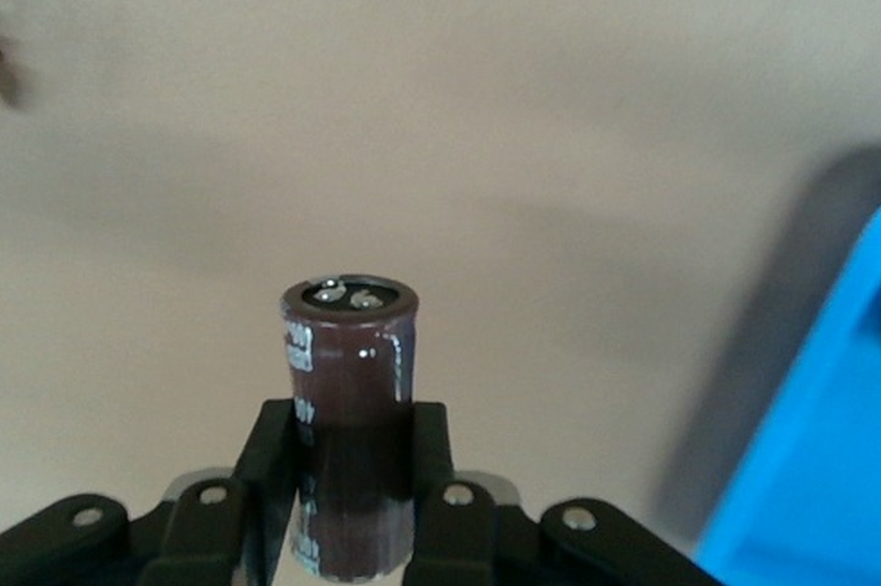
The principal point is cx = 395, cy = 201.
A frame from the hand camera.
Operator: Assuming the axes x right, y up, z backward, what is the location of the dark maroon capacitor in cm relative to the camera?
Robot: (-1.0, -2.4, -13.9)
